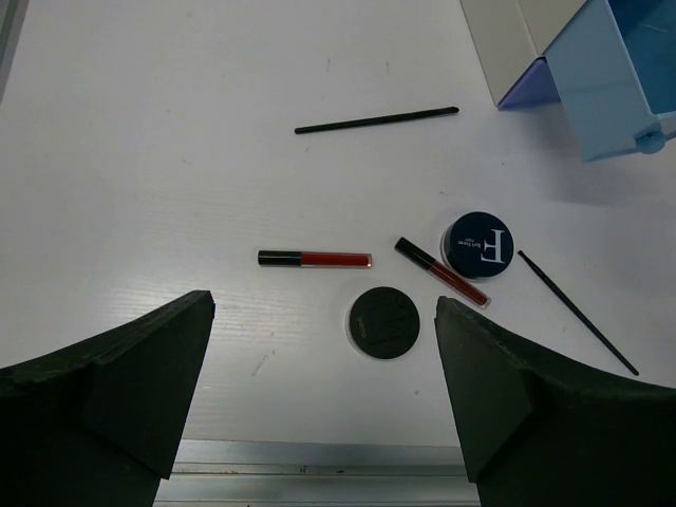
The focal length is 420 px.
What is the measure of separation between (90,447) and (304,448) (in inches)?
11.96

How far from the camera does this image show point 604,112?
32.6cm

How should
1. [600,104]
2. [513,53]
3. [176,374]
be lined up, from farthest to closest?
1. [513,53]
2. [600,104]
3. [176,374]

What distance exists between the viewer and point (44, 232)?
0.363 meters

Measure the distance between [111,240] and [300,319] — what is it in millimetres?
184

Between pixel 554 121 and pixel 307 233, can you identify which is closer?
pixel 307 233

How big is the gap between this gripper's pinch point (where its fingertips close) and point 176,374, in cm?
5.3

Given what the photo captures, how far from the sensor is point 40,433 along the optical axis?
0.215 ft

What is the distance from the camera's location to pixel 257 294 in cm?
37.4

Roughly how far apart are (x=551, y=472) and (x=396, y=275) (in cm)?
32.5

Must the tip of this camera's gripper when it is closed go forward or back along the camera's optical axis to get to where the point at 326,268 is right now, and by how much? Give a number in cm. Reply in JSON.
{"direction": "forward", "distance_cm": 23.8}

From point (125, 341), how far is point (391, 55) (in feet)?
1.451

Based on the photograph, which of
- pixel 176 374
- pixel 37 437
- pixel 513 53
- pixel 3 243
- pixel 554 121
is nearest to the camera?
pixel 37 437

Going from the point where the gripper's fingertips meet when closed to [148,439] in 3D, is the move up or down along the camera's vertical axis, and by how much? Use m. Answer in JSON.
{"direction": "down", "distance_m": 0.029}

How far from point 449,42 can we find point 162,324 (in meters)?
0.473

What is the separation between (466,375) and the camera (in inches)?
4.47

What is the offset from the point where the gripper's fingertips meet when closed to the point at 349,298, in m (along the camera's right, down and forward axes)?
(0.016, 0.021, 0.234)

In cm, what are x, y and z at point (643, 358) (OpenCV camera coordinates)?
(30.2, 10.0, 40.5)

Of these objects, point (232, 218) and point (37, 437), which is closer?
point (37, 437)

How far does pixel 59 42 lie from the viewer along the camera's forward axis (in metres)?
0.407

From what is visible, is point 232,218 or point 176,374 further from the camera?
point 232,218

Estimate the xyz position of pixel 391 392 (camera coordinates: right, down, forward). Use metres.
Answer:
(0.047, 0.120, 0.369)

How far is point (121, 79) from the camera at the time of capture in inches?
15.98

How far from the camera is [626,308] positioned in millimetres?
415

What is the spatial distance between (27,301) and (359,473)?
320mm

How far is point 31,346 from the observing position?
0.341m

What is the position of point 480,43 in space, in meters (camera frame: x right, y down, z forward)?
(0.158, -0.237, 0.457)
